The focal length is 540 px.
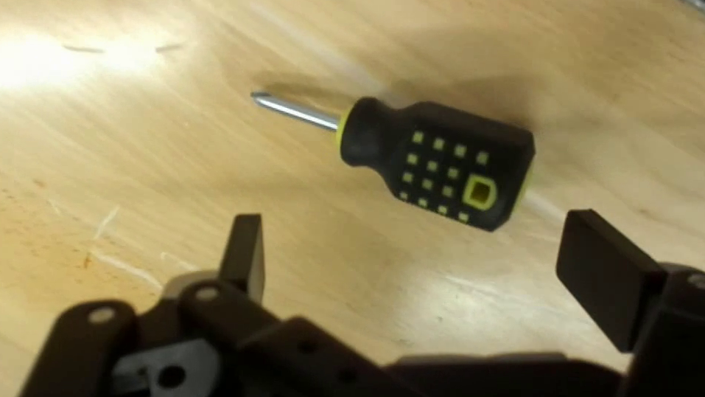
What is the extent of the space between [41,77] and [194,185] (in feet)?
0.257

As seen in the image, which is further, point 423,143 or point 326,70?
point 326,70

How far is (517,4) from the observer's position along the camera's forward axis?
0.168m

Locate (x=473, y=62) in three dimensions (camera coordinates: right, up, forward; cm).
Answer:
(3.9, 4.4, 17.9)

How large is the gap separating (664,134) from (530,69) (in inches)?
1.83

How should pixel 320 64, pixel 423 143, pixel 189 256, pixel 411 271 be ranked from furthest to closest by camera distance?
1. pixel 189 256
2. pixel 411 271
3. pixel 320 64
4. pixel 423 143

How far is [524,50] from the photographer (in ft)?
0.570

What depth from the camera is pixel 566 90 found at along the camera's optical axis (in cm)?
17.6

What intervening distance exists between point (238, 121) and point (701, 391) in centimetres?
17.5

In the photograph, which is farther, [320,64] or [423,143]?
[320,64]

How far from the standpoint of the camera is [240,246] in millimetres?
133

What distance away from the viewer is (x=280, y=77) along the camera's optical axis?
19.9 centimetres

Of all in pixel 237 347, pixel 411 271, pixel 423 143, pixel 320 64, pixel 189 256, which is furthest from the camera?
pixel 189 256

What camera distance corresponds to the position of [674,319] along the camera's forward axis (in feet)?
0.309

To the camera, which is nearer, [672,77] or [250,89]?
[672,77]

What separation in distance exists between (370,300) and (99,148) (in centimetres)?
13.8

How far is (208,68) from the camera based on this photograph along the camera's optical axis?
0.206 metres

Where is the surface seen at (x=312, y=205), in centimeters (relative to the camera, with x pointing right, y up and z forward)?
(-1.6, -0.3, 22.3)

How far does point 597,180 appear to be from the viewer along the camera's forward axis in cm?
18.7

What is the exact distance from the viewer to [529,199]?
0.197 m

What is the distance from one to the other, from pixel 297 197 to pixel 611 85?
0.393 ft

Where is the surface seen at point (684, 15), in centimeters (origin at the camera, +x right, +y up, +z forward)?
(9.4, 5.2, 15.9)

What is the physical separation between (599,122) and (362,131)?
0.253 ft
